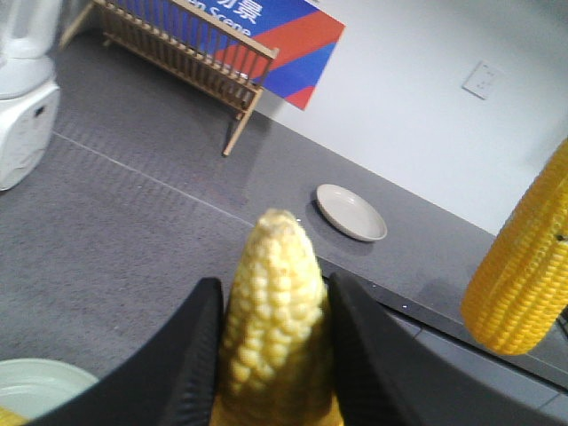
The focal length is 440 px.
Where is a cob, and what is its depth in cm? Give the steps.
Pixel: (275, 352)
Endpoints: (225, 317), (329, 317)
Size in the image = 329 - 225 = 104 px
Real size ~ 2.6 cm
Depth = focal length * real size / size in the image = 440 * 2.6 / 104 = 11.0 cm
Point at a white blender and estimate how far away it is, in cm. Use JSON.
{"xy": [28, 21], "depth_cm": 57.4}
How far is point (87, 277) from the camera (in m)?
0.588
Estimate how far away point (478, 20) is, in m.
1.179
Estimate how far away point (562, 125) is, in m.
1.310
